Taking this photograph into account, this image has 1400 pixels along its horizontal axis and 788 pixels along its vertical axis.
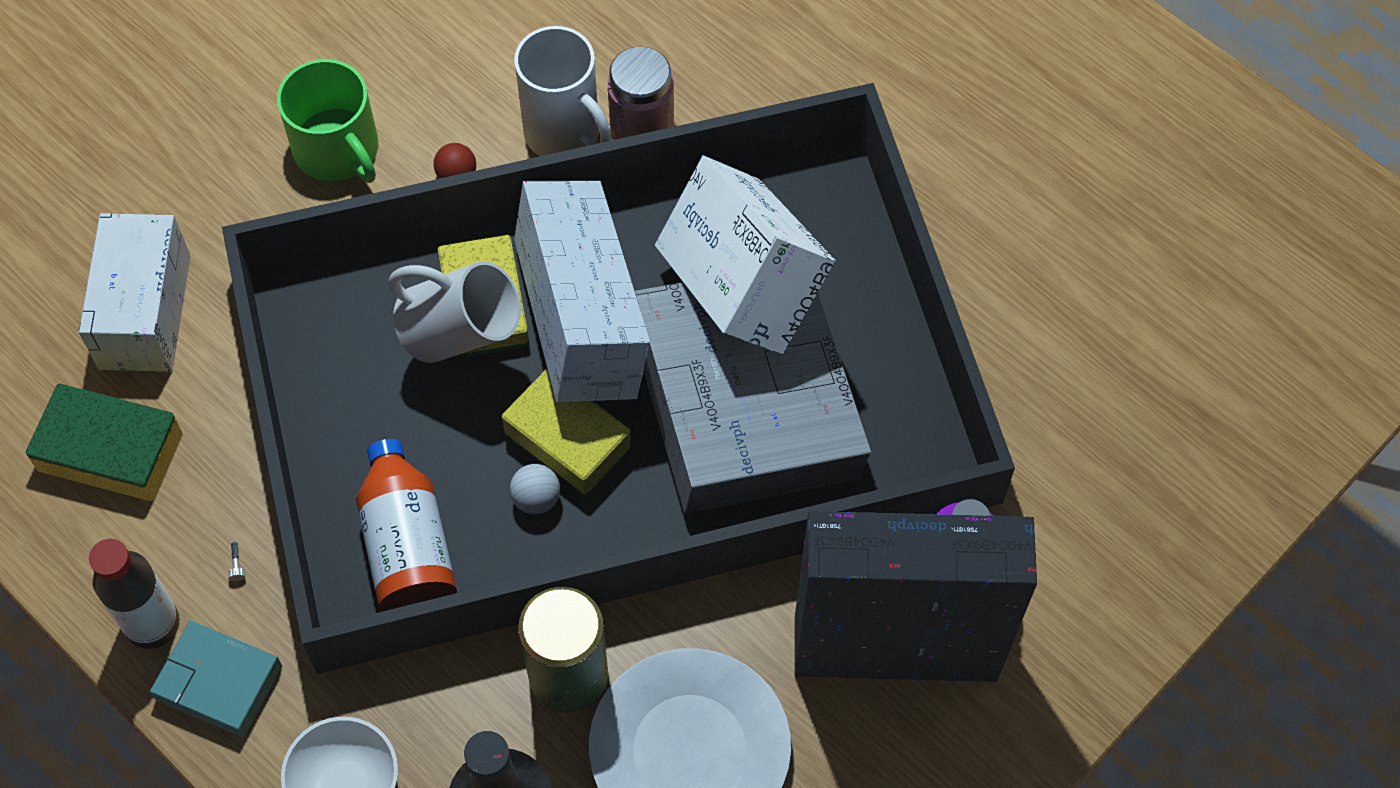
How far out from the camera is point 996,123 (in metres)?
1.984

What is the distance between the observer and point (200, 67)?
2008 mm

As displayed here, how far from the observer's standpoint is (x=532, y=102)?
1887mm

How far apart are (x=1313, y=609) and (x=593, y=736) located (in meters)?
1.311

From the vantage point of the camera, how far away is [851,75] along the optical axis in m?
2.008

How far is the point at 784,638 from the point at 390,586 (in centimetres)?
33.0

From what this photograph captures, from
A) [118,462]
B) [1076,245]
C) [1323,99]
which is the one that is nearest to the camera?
[118,462]

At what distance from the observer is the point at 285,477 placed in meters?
1.761

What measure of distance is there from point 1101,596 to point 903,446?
213mm

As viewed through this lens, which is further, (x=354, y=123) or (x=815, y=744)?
(x=354, y=123)

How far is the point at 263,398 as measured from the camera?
176.7 centimetres

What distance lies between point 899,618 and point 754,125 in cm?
52.2

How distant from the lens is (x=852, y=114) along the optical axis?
6.341 ft

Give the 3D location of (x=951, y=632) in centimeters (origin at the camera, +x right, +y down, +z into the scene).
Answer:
(19.6, 18.6, 163.3)

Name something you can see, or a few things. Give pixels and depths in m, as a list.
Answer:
- sponge (567,435): 1.788 m
- bolt (236,569): 1.763 m

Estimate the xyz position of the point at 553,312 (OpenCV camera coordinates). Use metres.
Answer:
(-0.123, -0.068, 1.759)

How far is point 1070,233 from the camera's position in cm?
193.1

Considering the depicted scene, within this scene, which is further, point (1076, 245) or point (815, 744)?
point (1076, 245)
